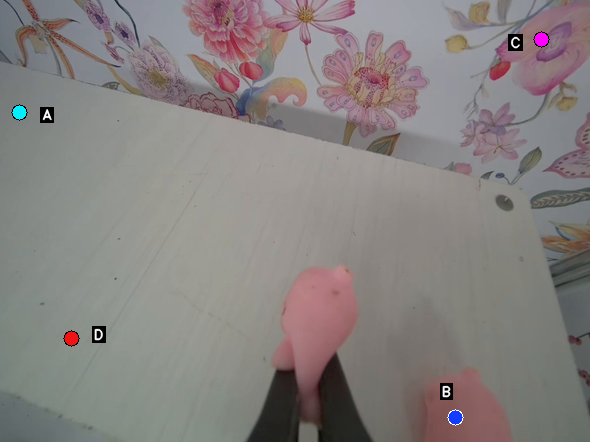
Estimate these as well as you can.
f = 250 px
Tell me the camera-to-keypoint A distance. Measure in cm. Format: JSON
{"result_cm": 21.4}

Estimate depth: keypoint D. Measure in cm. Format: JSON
{"result_cm": 13.1}

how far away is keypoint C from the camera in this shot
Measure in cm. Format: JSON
{"result_cm": 24.6}

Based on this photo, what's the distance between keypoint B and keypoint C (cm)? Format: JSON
{"result_cm": 35.9}

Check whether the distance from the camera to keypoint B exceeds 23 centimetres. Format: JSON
{"result": false}

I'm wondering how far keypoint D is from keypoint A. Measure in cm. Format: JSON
{"result_cm": 20.2}

